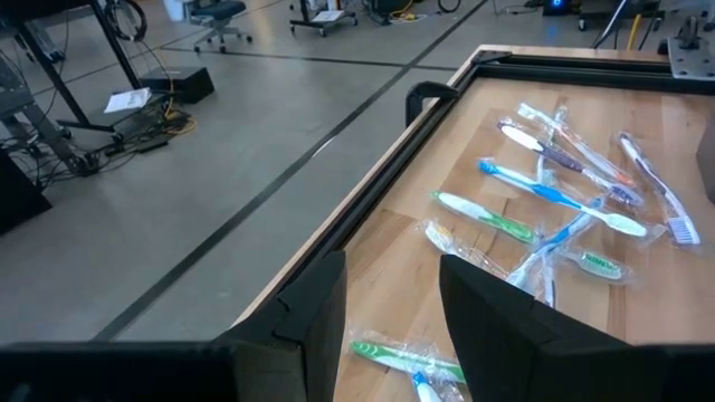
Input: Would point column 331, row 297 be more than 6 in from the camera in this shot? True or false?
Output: false
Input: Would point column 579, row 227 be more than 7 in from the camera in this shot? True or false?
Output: true
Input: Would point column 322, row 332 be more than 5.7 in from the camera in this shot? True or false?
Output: false
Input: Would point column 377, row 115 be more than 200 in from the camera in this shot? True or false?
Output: false
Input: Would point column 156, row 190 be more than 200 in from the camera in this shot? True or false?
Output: false
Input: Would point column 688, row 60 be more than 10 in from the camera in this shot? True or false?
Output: true
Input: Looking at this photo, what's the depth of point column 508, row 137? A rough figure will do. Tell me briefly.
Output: I'd estimate 19 in.
